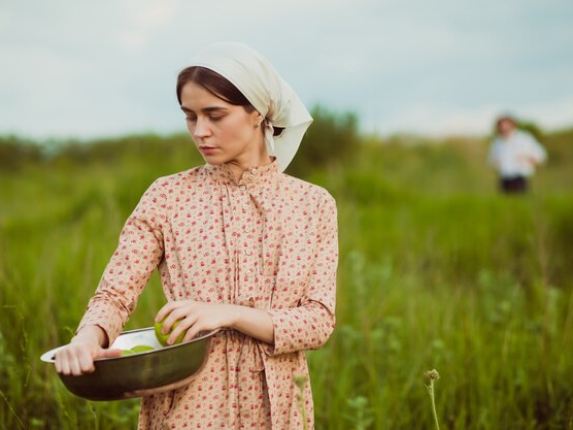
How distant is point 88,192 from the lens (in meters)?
9.33

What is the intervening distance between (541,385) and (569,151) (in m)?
18.1

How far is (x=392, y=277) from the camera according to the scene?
5.40m

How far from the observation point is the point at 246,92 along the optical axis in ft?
5.73

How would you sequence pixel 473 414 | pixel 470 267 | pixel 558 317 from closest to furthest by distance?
pixel 473 414, pixel 558 317, pixel 470 267

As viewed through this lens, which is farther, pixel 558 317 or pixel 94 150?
pixel 94 150

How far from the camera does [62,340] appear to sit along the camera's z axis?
3650 millimetres

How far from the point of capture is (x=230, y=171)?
1.86 meters

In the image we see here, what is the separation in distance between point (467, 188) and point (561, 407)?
11.1m

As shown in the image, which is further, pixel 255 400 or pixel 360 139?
pixel 360 139

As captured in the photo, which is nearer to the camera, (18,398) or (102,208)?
(18,398)

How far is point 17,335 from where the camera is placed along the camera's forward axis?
3128mm

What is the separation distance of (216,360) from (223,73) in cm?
79

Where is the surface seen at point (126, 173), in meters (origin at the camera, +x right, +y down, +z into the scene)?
(-2.34, -0.60, 9.08)

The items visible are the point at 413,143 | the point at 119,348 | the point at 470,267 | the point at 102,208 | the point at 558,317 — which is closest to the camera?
the point at 119,348

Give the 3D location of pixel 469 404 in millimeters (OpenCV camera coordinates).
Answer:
(892, 925, 3001)

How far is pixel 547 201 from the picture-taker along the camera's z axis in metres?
7.51

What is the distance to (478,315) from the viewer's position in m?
4.60

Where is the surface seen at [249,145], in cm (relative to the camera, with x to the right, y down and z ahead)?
(-11, -21, 186)

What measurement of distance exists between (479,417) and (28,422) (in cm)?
202

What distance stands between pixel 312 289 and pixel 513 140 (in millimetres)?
8722

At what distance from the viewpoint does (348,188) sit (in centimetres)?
926

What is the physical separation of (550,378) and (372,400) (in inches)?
37.2
